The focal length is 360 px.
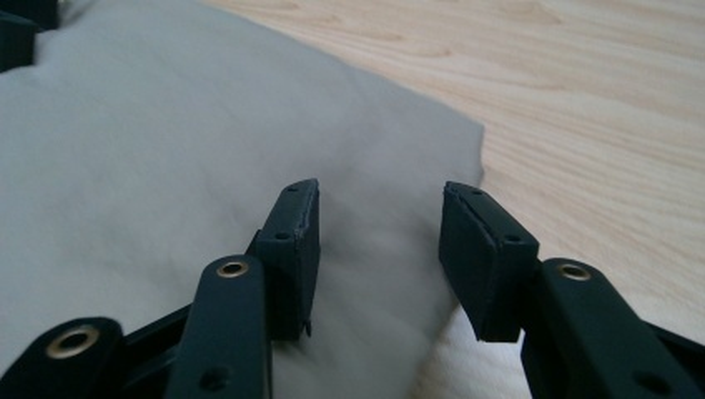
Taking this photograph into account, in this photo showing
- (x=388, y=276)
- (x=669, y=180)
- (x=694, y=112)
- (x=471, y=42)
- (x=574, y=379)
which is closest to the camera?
(x=574, y=379)

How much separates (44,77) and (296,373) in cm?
23.2

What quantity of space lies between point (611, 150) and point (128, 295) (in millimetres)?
212

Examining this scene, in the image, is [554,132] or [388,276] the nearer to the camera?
[388,276]

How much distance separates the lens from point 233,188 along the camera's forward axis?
167mm

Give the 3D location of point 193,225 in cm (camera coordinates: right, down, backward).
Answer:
(-6.9, 1.1, -15.6)

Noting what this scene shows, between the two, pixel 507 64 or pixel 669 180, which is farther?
pixel 507 64

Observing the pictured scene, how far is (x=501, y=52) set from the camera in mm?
212

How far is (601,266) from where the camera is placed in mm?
136

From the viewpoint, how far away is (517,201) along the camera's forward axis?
6.07 inches

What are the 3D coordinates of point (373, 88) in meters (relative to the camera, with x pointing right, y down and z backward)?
(0.012, -0.060, -0.195)

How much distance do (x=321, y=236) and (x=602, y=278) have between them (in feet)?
0.313

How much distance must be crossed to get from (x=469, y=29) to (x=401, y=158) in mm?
119

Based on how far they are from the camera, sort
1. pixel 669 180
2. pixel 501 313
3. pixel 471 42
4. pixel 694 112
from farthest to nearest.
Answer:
pixel 471 42 > pixel 694 112 > pixel 669 180 > pixel 501 313

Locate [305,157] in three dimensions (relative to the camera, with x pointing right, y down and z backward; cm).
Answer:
(-2.2, -2.0, -17.4)

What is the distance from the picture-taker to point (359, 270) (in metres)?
0.128

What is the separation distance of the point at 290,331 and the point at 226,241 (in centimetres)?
7.9

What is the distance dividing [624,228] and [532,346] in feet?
0.349

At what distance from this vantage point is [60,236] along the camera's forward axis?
152 mm

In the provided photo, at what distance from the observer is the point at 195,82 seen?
0.206 metres

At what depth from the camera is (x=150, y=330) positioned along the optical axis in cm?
6.6

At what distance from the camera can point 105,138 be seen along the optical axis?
18.5cm

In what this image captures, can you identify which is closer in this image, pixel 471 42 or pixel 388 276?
pixel 388 276
